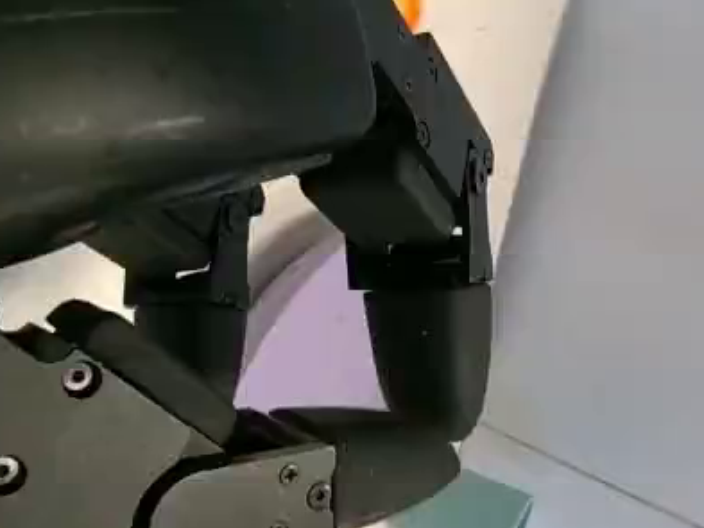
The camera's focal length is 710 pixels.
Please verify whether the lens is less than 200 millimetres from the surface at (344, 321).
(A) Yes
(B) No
(B) No

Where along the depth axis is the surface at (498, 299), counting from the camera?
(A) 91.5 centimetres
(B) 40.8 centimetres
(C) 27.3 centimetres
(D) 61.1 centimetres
(D) 61.1 centimetres

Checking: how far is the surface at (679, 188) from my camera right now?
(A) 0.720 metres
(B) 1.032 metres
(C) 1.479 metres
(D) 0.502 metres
(D) 0.502 metres

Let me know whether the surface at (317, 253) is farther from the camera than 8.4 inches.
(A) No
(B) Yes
(B) Yes

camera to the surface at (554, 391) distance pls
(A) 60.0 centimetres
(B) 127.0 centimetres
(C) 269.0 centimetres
(A) 60.0 centimetres

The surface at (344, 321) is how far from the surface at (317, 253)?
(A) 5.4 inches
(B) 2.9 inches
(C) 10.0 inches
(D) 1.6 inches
(B) 2.9 inches

